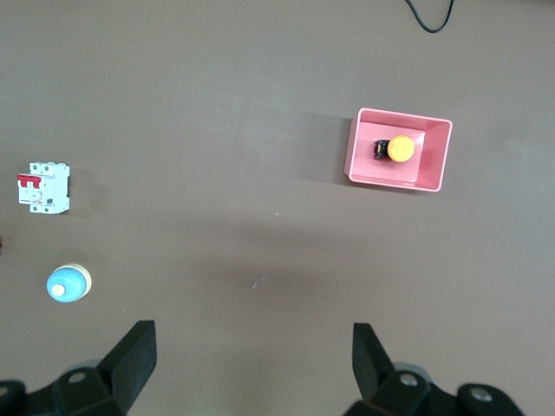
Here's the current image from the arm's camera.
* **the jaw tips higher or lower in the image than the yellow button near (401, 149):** lower
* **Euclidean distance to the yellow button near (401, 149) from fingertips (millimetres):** 399
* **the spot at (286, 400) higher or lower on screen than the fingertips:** lower
